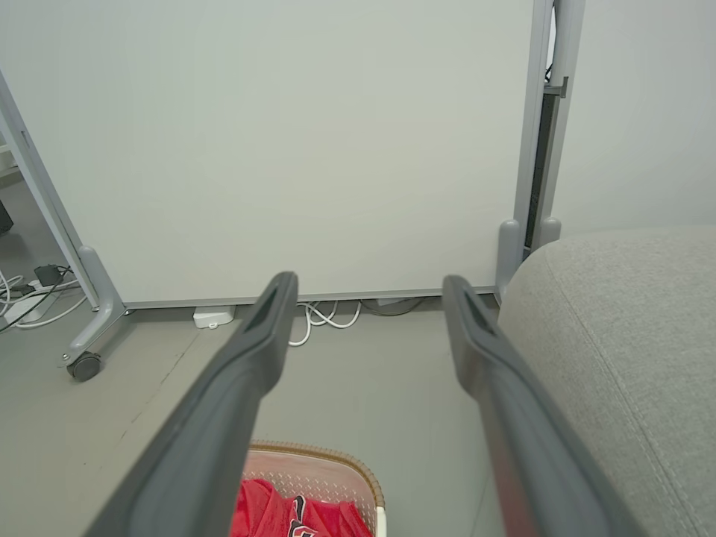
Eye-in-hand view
Q: Measure the straight-line distance from the surface at (343, 74) to the surface at (92, 291).
A: 37 inches
B: 25 inches
A: A: 37 inches
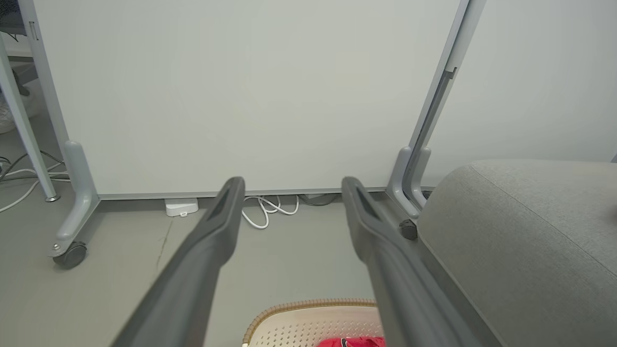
Q: Measure the straight-line distance from the surface at (343, 139) to the surface at (168, 128).
A: 19 inches
B: 13 inches
A: A: 19 inches
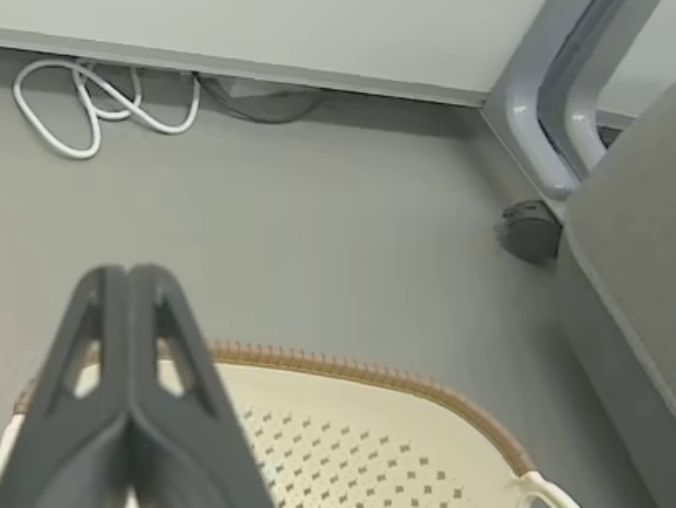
Q: Measure the straight-line distance from the surface at (104, 235) to the surface at (364, 305).
A: 10 inches
B: 18 inches
C: 5 inches
D: 35 inches
A: A: 10 inches
